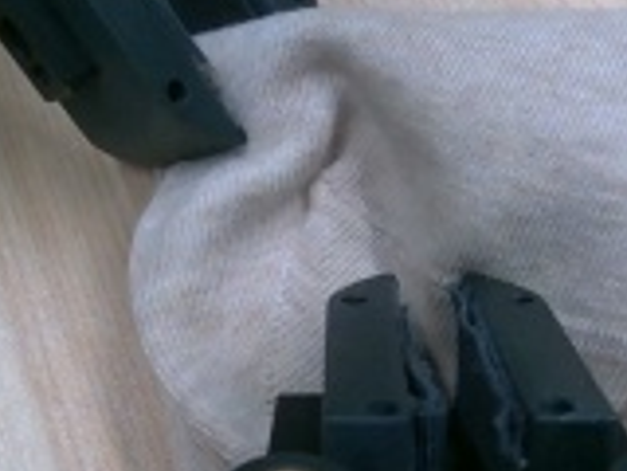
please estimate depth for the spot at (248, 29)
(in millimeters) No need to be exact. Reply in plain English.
The depth of the spot at (248, 29) is 111 mm.
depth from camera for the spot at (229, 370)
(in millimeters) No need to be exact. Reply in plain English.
Relative to the camera, the spot at (229, 370) sits at a depth of 94 mm.
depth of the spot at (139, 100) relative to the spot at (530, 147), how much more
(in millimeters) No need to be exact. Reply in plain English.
The depth gap between the spot at (530, 147) and the farther spot at (139, 100) is 29 mm.
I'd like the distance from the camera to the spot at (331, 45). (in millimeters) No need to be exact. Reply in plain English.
The spot at (331, 45) sits 96 mm from the camera.
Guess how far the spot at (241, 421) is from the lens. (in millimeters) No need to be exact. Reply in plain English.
The spot at (241, 421) lies at roughly 91 mm from the camera.
